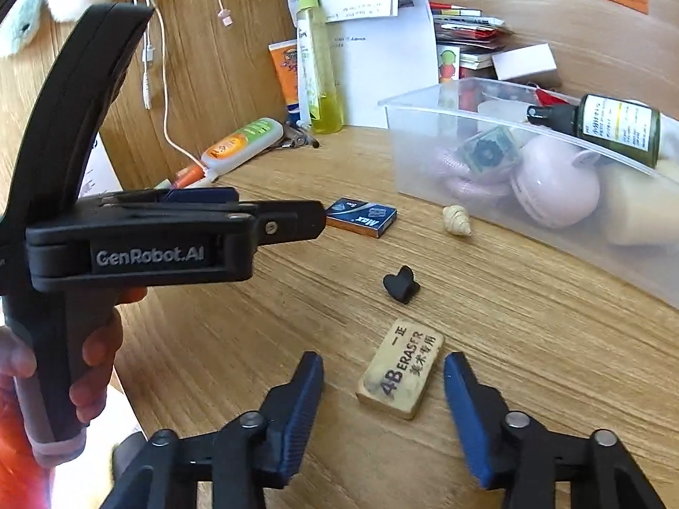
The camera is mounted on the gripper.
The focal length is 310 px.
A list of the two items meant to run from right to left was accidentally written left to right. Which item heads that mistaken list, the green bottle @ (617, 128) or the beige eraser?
the beige eraser
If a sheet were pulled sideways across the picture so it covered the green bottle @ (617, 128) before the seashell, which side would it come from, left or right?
right
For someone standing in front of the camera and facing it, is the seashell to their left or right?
left
